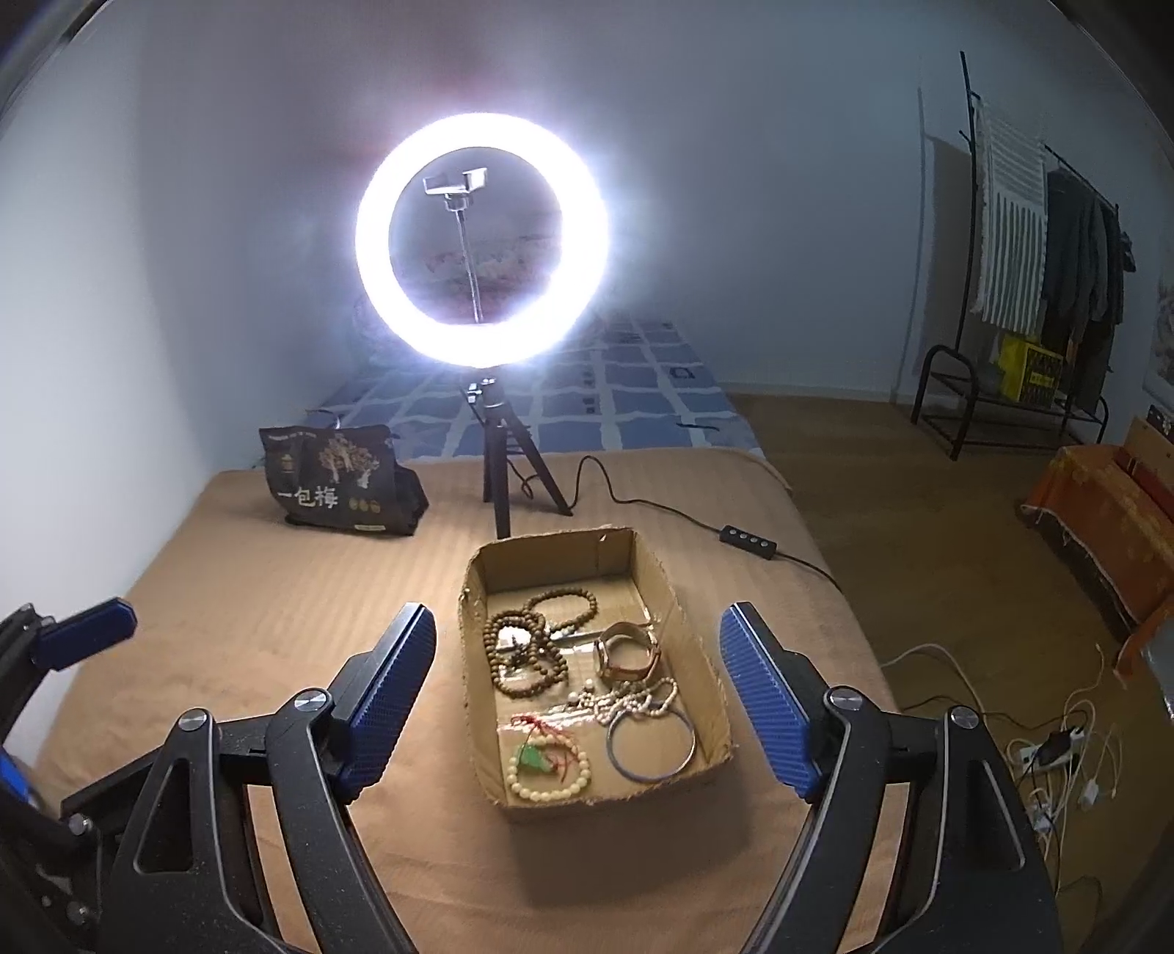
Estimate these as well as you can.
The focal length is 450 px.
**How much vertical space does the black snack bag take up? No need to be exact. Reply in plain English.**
It stands 0.13 metres high.

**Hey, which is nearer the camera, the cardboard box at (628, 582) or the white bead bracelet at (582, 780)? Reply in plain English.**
The white bead bracelet is in front.

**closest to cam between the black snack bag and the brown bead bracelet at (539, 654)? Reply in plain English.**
the brown bead bracelet

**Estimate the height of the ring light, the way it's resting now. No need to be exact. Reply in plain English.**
I'd say 0.45 metres.

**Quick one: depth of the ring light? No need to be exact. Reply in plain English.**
Somewhere near 0.41 metres.

